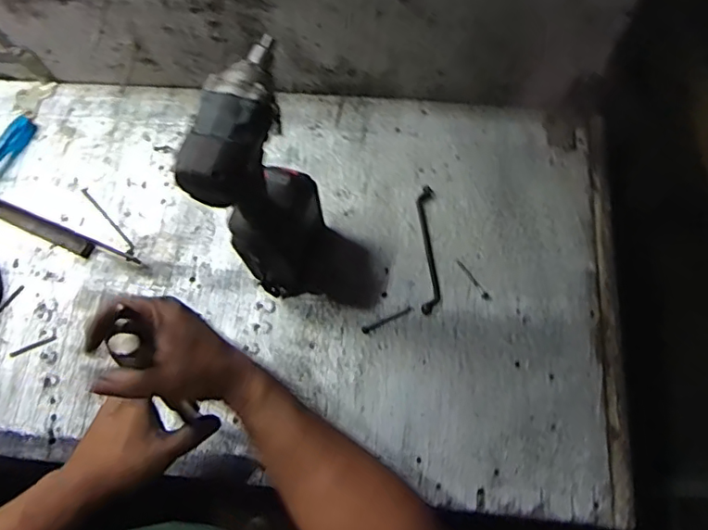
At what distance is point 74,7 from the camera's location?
0.761 meters

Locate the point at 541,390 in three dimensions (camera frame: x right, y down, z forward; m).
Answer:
(0.239, 0.160, 0.692)

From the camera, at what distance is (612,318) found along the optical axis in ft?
2.365

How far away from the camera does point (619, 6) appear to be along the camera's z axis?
652mm

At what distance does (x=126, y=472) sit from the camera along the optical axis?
519 millimetres

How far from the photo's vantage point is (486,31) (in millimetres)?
722

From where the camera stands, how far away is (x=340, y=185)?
0.816m

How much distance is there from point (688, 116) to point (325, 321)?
1.715 meters

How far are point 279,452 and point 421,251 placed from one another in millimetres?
377

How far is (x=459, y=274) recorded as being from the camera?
74.9cm

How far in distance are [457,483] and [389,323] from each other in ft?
0.697

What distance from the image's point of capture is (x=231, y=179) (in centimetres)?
44.9

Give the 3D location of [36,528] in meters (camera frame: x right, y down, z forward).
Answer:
(-0.278, 0.231, 0.477)

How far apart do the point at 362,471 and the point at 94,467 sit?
259 mm

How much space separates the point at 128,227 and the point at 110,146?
0.157 meters

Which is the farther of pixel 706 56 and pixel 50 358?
pixel 706 56

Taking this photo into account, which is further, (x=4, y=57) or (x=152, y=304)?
(x=4, y=57)

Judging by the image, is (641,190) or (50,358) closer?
(50,358)

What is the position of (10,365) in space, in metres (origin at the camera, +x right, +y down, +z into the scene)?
(-0.463, 0.136, 0.733)

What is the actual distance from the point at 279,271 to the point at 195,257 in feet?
0.502

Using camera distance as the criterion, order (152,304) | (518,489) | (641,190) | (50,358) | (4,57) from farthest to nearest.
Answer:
(641,190) > (4,57) > (50,358) > (518,489) > (152,304)

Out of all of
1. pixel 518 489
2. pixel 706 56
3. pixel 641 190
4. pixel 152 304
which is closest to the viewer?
pixel 152 304

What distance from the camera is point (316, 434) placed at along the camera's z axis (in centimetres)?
47.9
